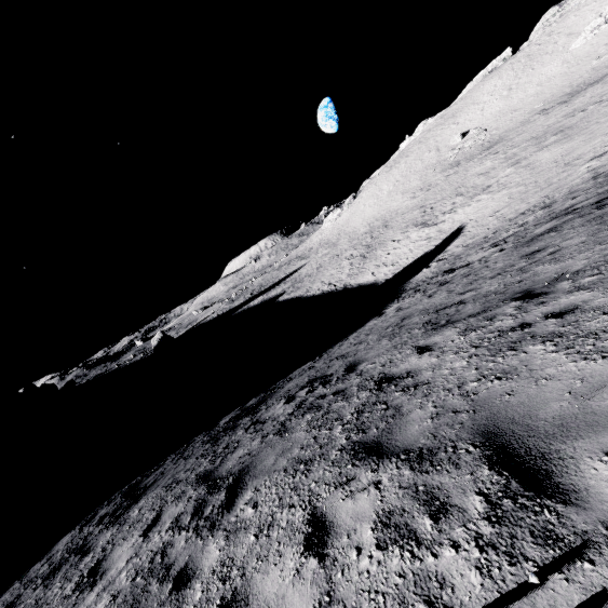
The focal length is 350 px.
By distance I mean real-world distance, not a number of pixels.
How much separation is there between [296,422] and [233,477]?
5.19ft

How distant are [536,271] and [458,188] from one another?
129ft

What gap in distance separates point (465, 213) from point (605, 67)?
28570mm

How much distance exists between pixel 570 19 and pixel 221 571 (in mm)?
84267

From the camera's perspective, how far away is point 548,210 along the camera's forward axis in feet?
51.8

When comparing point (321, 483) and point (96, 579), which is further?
point (96, 579)

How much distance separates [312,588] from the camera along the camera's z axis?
2.84m

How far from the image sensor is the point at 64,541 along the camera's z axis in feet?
26.6

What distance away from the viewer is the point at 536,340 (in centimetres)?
440

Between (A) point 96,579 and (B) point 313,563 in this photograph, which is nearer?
(B) point 313,563

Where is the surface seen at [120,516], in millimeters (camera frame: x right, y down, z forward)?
(-4031, 4672, 7482)

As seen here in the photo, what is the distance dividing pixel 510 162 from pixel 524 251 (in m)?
31.8

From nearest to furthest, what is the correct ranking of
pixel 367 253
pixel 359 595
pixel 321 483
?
1. pixel 359 595
2. pixel 321 483
3. pixel 367 253

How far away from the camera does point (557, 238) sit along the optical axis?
9.08 meters

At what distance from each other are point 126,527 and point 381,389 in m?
5.60

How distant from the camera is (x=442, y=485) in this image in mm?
2988

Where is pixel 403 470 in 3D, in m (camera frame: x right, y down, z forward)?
(0.99, 1.65, 3.45)

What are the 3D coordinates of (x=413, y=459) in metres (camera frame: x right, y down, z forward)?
(1.10, 1.58, 3.52)

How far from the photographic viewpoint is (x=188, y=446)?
10.9 m

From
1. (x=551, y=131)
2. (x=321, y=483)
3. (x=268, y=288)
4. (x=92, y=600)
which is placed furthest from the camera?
(x=268, y=288)

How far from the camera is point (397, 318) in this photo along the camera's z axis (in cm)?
1314

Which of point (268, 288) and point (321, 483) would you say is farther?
point (268, 288)

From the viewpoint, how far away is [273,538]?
3.72 meters
